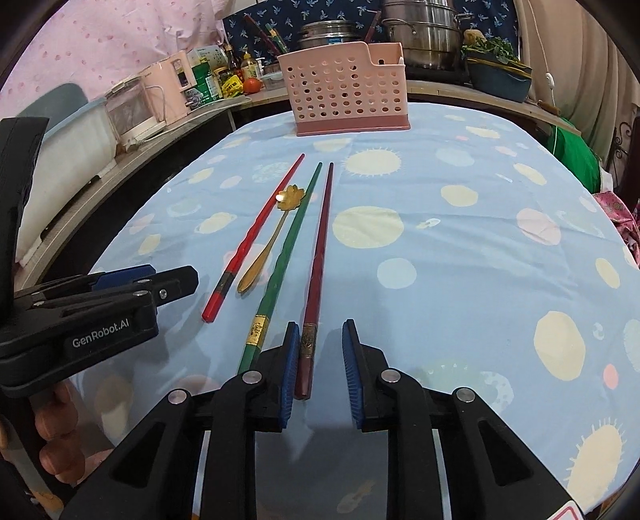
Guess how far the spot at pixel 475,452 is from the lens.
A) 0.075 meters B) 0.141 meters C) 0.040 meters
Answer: C)
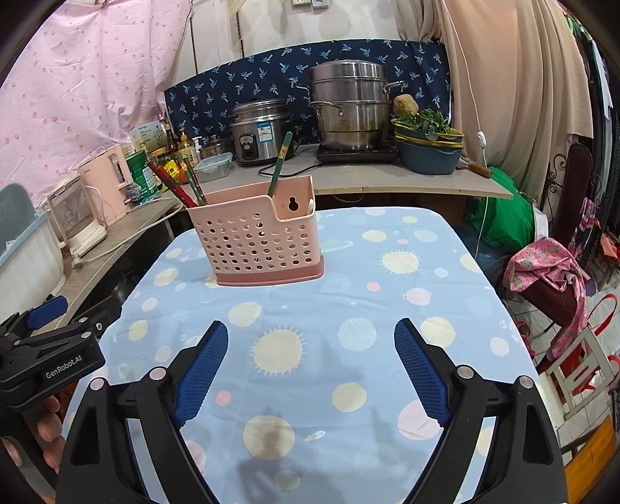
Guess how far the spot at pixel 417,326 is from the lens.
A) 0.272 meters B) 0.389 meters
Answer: A)
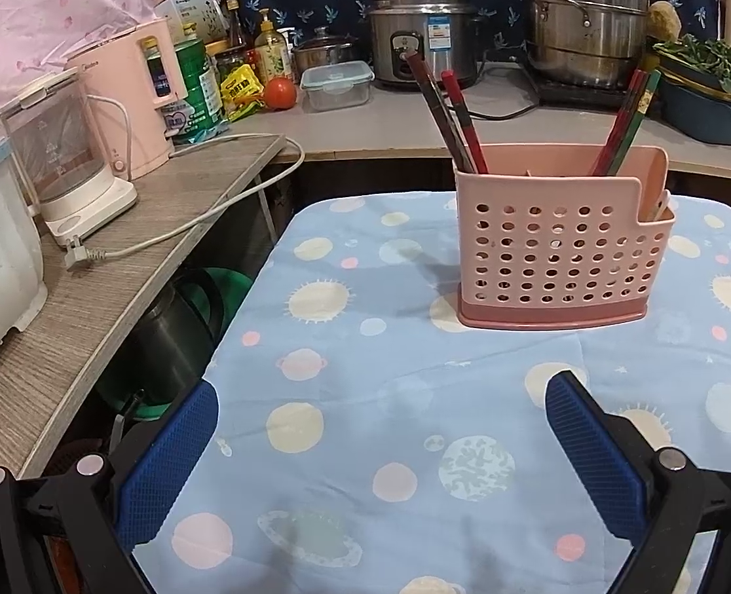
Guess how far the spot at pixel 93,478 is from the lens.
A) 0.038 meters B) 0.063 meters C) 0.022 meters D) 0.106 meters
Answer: B)
